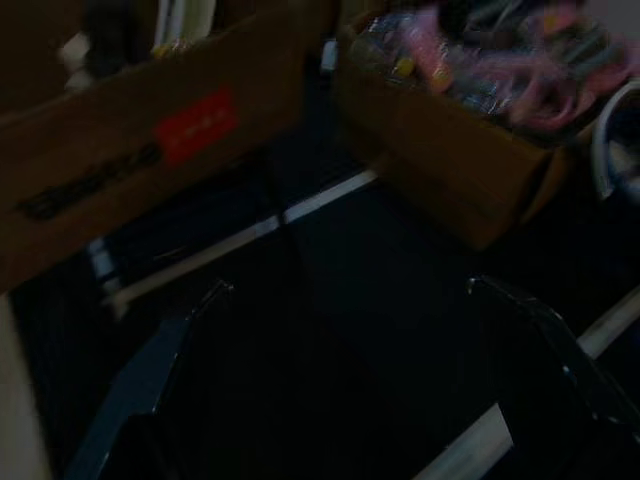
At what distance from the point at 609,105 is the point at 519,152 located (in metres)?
0.19

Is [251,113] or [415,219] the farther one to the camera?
[415,219]

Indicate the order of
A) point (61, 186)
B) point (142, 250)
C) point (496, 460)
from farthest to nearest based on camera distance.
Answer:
point (142, 250) → point (496, 460) → point (61, 186)

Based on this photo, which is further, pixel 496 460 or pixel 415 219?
pixel 415 219

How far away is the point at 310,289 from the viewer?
86.8 cm

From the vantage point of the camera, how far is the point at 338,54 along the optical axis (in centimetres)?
87.4

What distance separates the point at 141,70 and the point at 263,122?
0.19 meters

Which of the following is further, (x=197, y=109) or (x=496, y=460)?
(x=496, y=460)

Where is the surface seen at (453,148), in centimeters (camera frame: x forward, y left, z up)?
(78.1, -24.8, 17.2)

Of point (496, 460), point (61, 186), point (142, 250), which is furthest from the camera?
point (142, 250)

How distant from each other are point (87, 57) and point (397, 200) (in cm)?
70.5

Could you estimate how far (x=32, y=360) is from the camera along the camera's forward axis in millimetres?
777

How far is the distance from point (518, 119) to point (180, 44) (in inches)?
21.73

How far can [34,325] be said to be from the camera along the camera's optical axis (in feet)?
2.68

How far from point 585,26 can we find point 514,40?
0.13 metres

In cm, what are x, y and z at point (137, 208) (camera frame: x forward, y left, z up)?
(48.3, 22.1, 3.5)

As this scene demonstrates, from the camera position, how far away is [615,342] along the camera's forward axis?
0.81m

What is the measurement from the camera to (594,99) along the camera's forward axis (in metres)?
0.73

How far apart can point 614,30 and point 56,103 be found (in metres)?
1.00

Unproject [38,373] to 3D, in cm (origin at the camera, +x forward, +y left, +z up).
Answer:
(76.2, 53.5, -25.4)

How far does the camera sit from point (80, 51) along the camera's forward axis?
0.57 metres

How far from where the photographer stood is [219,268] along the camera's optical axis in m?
0.90

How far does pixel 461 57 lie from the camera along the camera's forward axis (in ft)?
2.60
